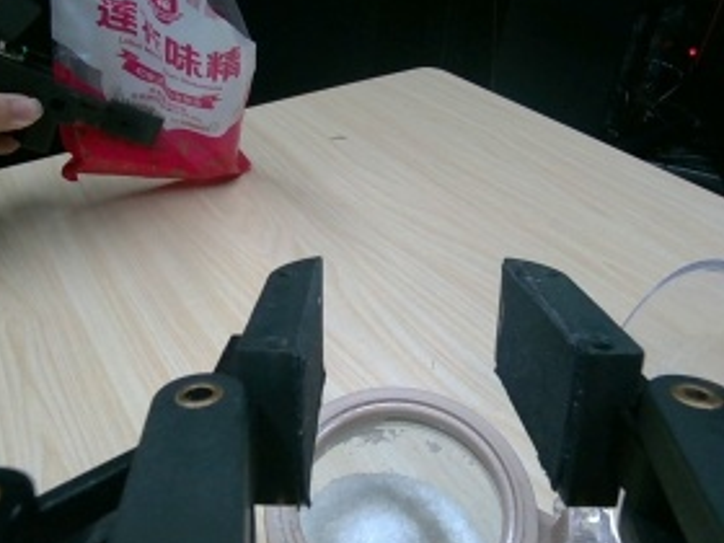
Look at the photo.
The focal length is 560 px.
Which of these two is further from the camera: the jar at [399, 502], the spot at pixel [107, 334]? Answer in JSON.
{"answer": "spot at pixel [107, 334]"}
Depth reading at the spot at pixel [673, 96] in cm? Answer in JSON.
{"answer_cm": 182.3}
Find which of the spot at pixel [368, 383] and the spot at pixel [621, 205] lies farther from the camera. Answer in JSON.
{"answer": "spot at pixel [621, 205]"}
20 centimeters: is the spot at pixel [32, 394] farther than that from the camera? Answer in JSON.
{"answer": true}
